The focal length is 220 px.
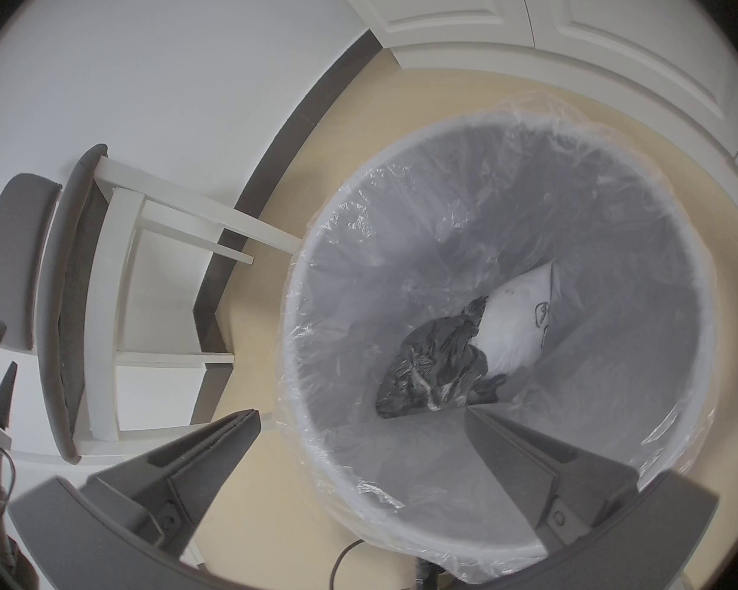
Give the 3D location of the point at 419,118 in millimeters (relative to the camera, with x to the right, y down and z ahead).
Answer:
(116, -390, 409)

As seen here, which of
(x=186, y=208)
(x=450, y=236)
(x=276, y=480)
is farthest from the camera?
(x=276, y=480)

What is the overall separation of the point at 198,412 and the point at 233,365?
270 mm

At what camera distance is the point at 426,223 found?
14.7 centimetres

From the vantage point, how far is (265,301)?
587 millimetres

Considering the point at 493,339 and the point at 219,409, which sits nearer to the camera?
the point at 493,339

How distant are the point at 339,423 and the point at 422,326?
113mm

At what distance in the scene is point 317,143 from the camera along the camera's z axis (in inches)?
23.56

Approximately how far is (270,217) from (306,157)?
22.4 cm

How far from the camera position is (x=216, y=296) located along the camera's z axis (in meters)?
0.74

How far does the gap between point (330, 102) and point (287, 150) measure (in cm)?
22.3

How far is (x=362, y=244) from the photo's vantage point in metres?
0.15

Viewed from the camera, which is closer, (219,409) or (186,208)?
(186,208)

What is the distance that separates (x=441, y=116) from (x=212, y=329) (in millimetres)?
934

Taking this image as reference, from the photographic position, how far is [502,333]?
17.7 cm

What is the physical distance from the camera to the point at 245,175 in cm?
58.9

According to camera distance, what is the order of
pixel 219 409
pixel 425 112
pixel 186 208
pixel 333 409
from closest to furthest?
1. pixel 333 409
2. pixel 186 208
3. pixel 425 112
4. pixel 219 409

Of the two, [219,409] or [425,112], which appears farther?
[219,409]

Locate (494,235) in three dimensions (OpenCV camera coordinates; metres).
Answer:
(0.094, -0.045, 0.151)

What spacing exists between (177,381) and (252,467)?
360 millimetres

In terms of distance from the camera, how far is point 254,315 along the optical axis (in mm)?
611

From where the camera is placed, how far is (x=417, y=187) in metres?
0.13

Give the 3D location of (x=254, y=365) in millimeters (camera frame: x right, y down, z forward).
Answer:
(-330, 204, 573)
